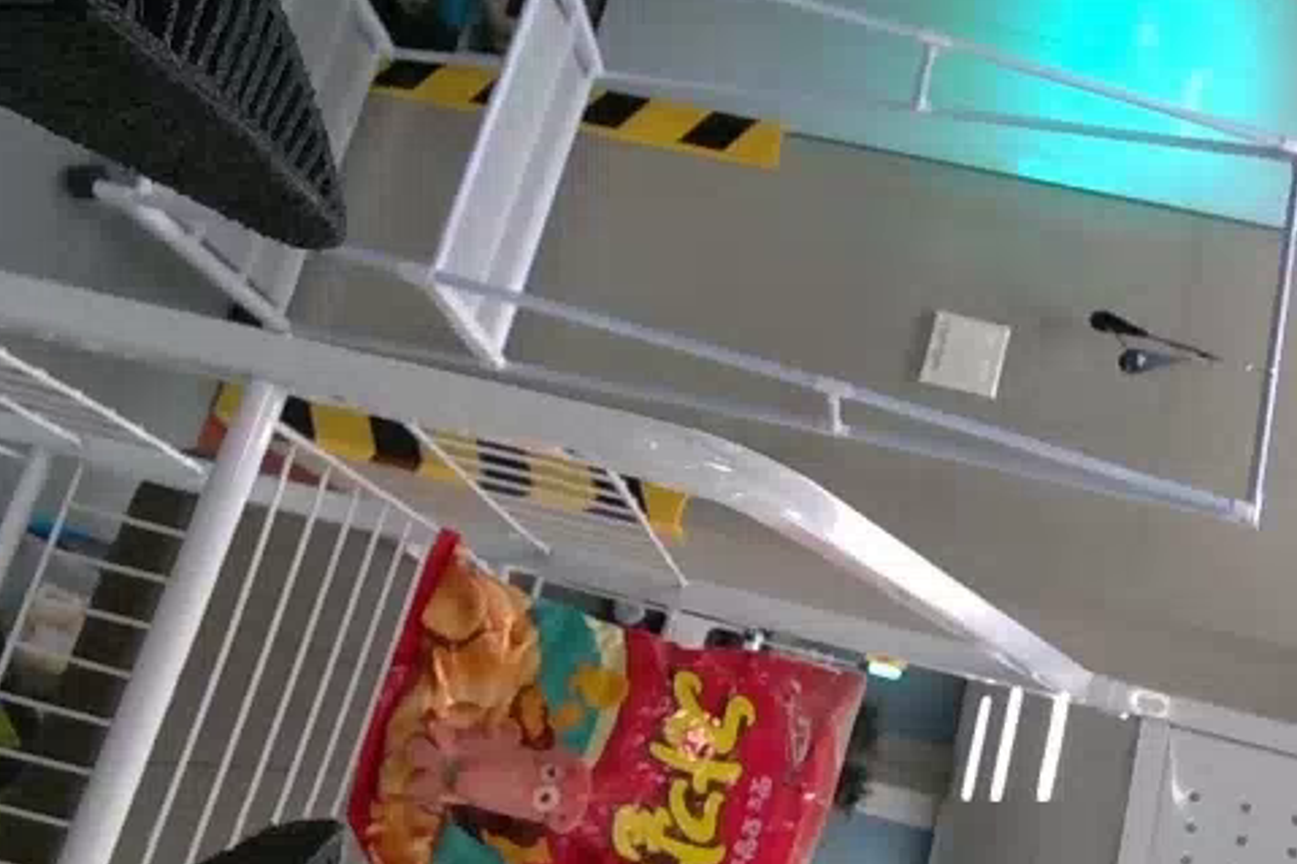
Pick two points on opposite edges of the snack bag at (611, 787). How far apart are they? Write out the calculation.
True size ≈ 20.4 cm
Endpoints: (379, 709), (807, 854)
Size in the image = sqrt((807 - 379)^2 + (854 - 709)^2) = 452 px
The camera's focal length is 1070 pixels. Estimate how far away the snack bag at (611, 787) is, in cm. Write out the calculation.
Distance = focal length * true size / size in the image = 1070 * 20.4 / 452 = 48.3 cm
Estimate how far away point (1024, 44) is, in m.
1.844
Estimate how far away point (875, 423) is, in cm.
160.7
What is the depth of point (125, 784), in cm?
30.4
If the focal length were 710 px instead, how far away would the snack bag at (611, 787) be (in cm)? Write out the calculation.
Distance = focal length * true size / size in the image = 710 * 20.4 / 452 = 32.0 cm
